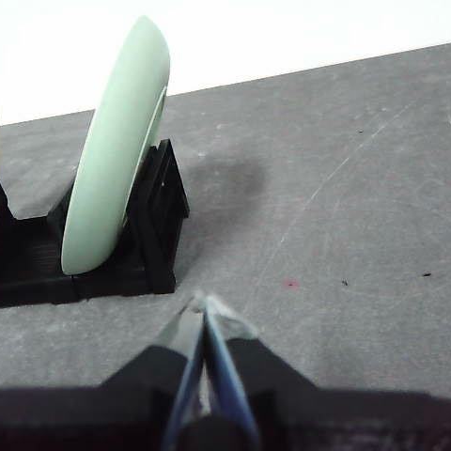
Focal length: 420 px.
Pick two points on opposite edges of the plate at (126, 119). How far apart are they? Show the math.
True span ≈ 17.5 cm
Edge pixels: (71, 273), (158, 30)
Span in the image = √((158 − 71)² + (273 − 30)²) = 258 px
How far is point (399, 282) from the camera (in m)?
0.287
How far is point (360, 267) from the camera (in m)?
0.306
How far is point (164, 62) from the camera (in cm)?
28.6
